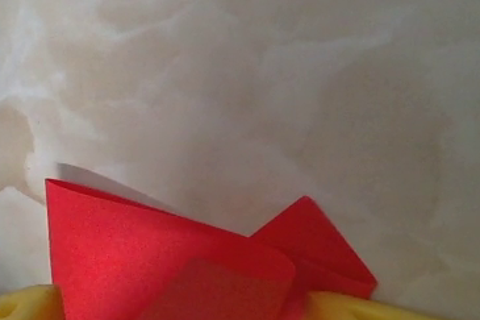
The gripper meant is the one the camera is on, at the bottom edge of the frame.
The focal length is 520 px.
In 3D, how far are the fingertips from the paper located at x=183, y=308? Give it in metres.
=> 0.012 meters
